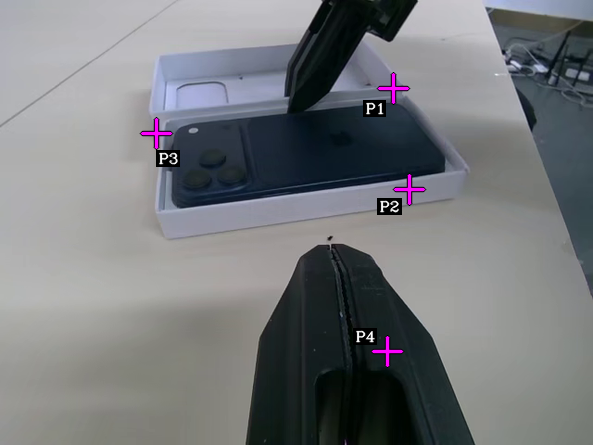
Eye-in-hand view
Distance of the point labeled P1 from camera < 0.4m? yes
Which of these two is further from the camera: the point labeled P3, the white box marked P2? the point labeled P3
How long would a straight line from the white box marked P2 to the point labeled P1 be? 0.093m
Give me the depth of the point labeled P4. 0.061m
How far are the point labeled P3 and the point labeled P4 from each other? 0.238m
